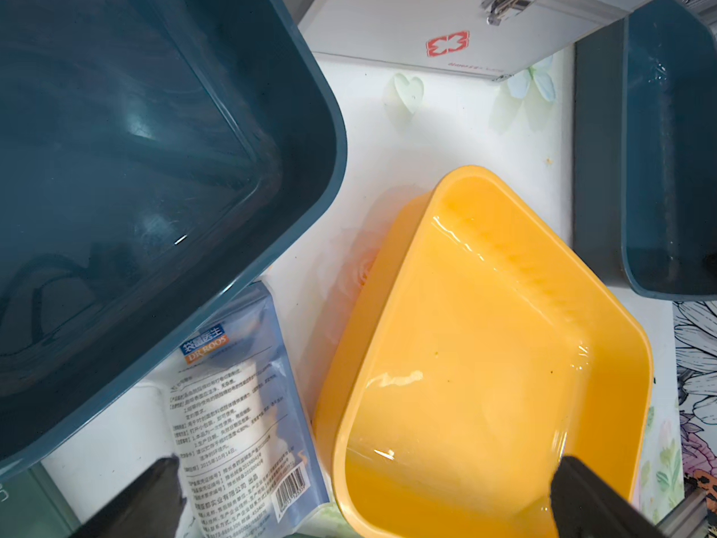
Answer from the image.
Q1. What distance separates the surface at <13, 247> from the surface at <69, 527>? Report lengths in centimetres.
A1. about 14 centimetres

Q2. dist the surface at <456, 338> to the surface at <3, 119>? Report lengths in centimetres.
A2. about 34 centimetres

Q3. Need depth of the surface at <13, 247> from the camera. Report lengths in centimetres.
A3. about 21 centimetres

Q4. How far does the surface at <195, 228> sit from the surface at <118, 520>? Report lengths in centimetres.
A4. about 20 centimetres

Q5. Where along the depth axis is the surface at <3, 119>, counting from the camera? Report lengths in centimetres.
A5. about 20 centimetres

